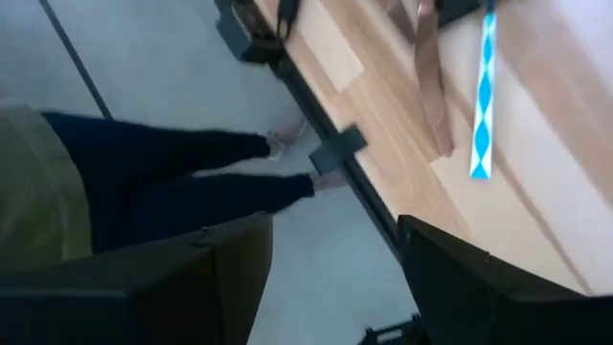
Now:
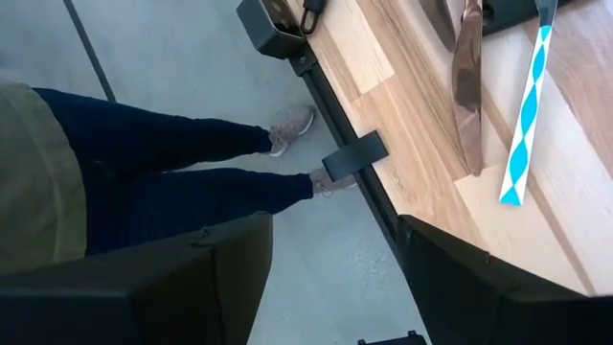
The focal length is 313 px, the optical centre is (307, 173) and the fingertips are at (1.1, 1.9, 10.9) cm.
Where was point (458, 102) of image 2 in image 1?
[423, 90]
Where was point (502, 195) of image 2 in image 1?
[472, 170]
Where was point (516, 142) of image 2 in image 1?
[478, 121]
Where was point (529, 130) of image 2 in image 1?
[487, 110]
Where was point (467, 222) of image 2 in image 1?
[445, 200]
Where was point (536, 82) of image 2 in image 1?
[488, 66]
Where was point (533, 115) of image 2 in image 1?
[488, 96]
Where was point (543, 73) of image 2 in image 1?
[493, 56]
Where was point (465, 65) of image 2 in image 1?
[425, 56]
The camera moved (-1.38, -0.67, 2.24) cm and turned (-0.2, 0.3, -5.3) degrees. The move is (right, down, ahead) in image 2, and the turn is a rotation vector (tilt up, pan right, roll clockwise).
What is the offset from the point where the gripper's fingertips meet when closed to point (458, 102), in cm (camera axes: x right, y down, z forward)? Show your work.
In image 1: (423, 90)
Lens distortion: small
With the camera's turn undone = (423, 90) rotated by (0.2, -0.3, 5.3) degrees = (428, 100)
Parallax in x = 428 - 458 = -30 px
Pixels from centre = 428 - 307 = 121 px
Depth = (focal length * move right - pixels from centre * move ahead) / parallax = (313 * (-1.38) - 121 * 2.24) / (-30) = (-431.94 - 271.04) / (-30) = -702.98 / (-30) = 23.4 cm
Right of the camera = (x - centre x) * depth / focal length = (458 - 307) * 23.4 / 313 = 11.3 cm
Down from the camera = (y - centre y) * depth / focal length = (102 - 173) * 23.4 / 313 = -5.3 cm
From the fingertips = (right, down, depth) - fingertips = (11.3, -5.3, 23.4) - (1.1, 1.9, 10.9) = (10.2, -7.2, 12.5) cm
Is that point where the fingertips would close? no
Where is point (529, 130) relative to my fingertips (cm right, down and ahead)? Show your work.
In image 1: (487, 110)
Lens distortion: small
With the camera's turn undone = (487, 110) rotated by (0.2, -0.3, 5.3) degrees = (490, 126)
Parallax in x = 490 - 529 = -39 px
Pixels from centre = 490 - 307 = 183 px
Depth = (focal length * move right - pixels from centre * move ahead) / parallax = (313 * (-1.38) - 183 * 2.24) / (-39) = (-431.94 - 409.92) / (-39) = -841.86 / (-39) = 21.6 cm
Right of the camera ~ 15.5 cm
Down from the camera ~ -3.0 cm
From the fingertips = (right, down, depth) - fingertips = (15.5, -3.0, 21.6) - (1.1, 1.9, 10.9) = (14.4, -4.9, 10.7) cm
Is that point where the fingertips would close? no
